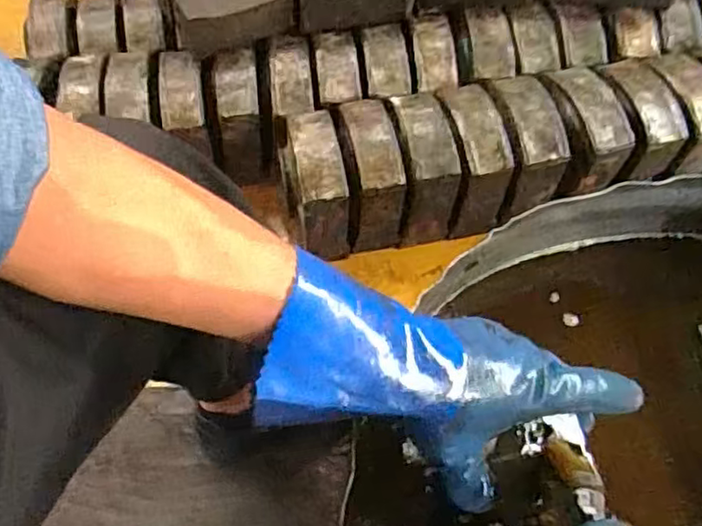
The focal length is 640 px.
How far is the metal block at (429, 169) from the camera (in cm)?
94.4
